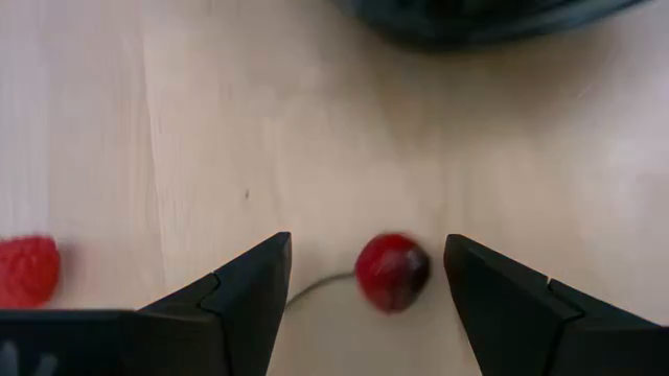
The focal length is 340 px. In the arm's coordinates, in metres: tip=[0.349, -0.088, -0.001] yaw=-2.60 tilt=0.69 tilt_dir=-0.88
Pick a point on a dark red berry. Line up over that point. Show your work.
Dark red berry: at (390, 273)
Spot straight below the gripper: (369, 254)
Error right in the picture ≈ 0.008 m
Error up in the picture ≈ -0.007 m
Picture right, in the arm's axes = (cos(yaw), sin(yaw)) = (cos(-2.60), sin(-2.60)) = (-0.857, -0.516)
Picture up, in the arm's axes = (-sin(yaw), cos(yaw)) = (0.516, -0.857)
Move = error right * picture right + error up * picture up = 0.008 * (-0.857, -0.516) + (-0.007) * (0.516, -0.857) = (-0.010, 0.002) m
New position = tip + move = (0.349, -0.088) + (-0.010, 0.002) = (0.339, -0.086) m
Length of the move = sqrt((-0.010)^2 + 0.002^2) = 0.010 m
Lined up before moving (within 0.02 m)? 0.010 < 0.02, so yes
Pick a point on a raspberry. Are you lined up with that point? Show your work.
Raspberry: at (25, 268)
Spot straight below the gripper: (369, 254)
Error right in the picture ≈ -0.125 m
Error up in the picture ≈ -0.004 m
Picture right, in the arm's axes = (cos(yaw), sin(yaw)) = (cos(-2.60), sin(-2.60)) = (-0.857, -0.516)
Picture up, in the arm's axes = (-sin(yaw), cos(yaw)) = (0.516, -0.857)
Move = error right * picture right + error up * picture up = -0.125 * (-0.857, -0.516) + (-0.004) * (0.516, -0.857) = (0.105, 0.068) m
New position = tip + move = (0.349, -0.088) + (0.105, 0.068) = (0.454, -0.020) m
Length of the move = sqrt(0.105^2 + 0.068^2) = 0.125 m
Lined up (within 0.02 m)? 0.125 >= 0.02, so no
